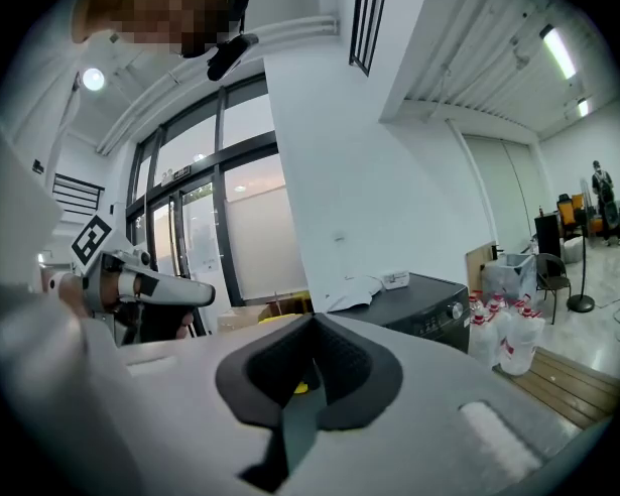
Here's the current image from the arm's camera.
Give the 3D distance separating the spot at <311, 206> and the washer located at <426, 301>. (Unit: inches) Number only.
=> 45.4
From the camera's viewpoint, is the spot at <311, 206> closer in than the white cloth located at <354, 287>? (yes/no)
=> No
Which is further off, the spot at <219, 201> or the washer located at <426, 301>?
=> spot at <219, 201>
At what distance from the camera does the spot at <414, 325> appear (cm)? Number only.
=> 44.6
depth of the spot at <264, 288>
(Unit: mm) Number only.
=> 1739
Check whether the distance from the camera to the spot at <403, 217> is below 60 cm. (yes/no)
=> No
